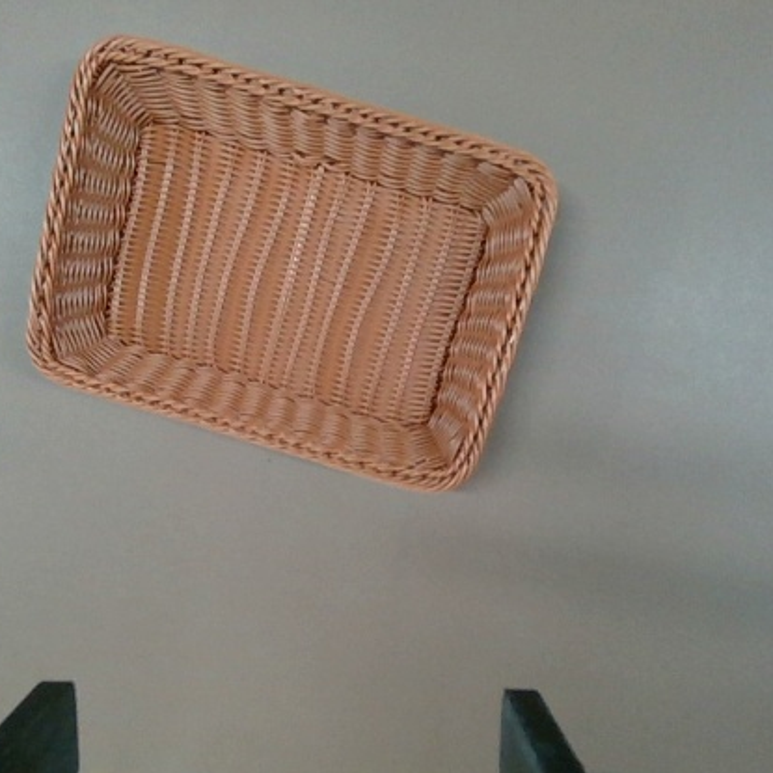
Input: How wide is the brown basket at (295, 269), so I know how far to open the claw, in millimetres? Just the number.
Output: 243
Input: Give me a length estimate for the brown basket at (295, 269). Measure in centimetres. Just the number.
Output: 34.4
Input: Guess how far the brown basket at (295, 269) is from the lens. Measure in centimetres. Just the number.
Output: 56.3
